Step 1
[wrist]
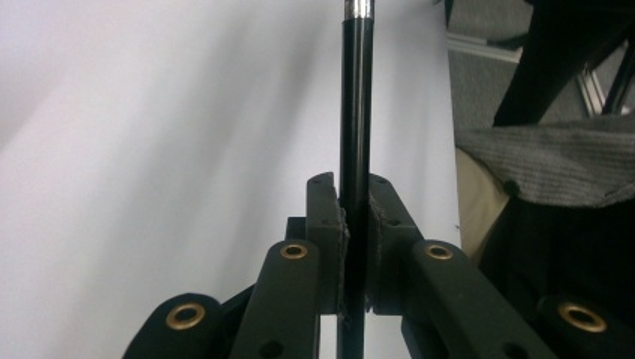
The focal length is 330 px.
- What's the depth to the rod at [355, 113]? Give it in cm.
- 8.8 cm.
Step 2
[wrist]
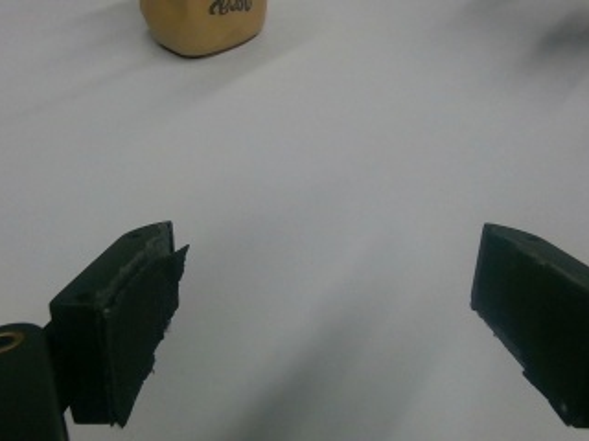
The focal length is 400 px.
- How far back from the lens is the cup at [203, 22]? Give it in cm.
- 24.8 cm.
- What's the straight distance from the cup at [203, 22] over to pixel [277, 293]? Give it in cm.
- 17.8 cm.
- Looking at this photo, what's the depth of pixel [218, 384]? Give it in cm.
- 15.1 cm.
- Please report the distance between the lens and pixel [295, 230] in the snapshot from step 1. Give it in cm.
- 8.9 cm.
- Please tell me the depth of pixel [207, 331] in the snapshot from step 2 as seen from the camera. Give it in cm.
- 16.3 cm.
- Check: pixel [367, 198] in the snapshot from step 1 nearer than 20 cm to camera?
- Yes.
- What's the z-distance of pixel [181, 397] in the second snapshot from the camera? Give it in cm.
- 14.7 cm.
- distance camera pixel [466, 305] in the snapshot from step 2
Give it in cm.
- 18.2 cm.
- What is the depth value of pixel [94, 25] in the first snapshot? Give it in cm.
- 25.4 cm.
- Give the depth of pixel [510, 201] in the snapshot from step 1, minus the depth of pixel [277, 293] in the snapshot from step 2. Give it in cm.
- 14.3 cm.
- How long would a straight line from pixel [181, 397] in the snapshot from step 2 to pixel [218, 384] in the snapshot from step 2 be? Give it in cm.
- 1.4 cm.
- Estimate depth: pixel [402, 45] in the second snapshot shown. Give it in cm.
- 30.5 cm.
